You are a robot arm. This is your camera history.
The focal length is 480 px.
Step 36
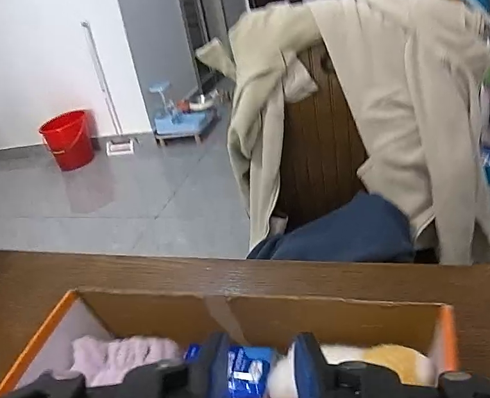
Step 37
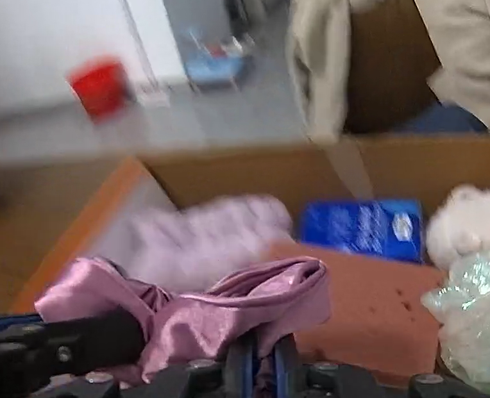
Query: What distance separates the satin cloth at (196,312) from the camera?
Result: 0.13 meters.
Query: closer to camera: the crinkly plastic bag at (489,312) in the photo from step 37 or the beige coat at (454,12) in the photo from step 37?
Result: The crinkly plastic bag.
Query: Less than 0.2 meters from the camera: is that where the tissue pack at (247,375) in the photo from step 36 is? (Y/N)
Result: N.
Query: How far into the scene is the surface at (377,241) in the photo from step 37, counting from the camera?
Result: 0.27 meters.
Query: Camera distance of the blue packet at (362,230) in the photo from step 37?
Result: 0.28 meters.
